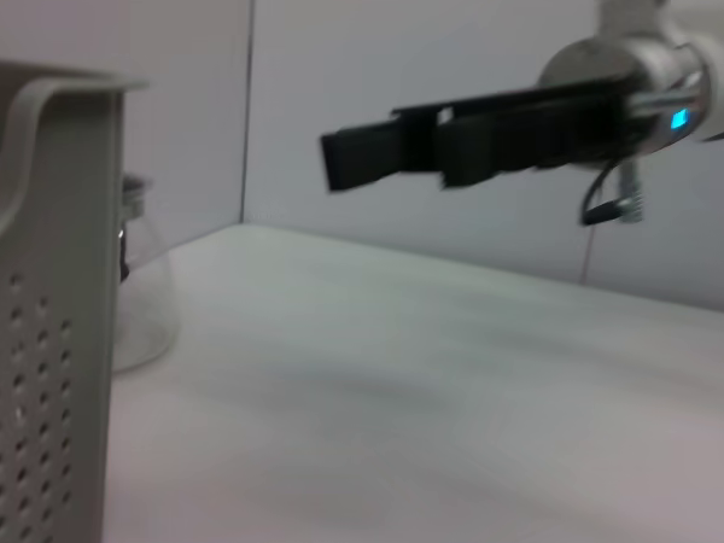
Out of the spot at [437, 489] and the spot at [149, 262], the one further from the camera is the spot at [149, 262].
In this image, the depth of the spot at [296, 520] is roughly 13.5 inches.
Between the spot at [342, 478] and the spot at [290, 73], the one more in the foreground is the spot at [342, 478].
The actual distance between the spot at [290, 73] and the spot at [296, 520] is close to 22.5 inches.
The distance of the spot at [437, 489] from the spot at [342, 478] is about 1.9 inches.
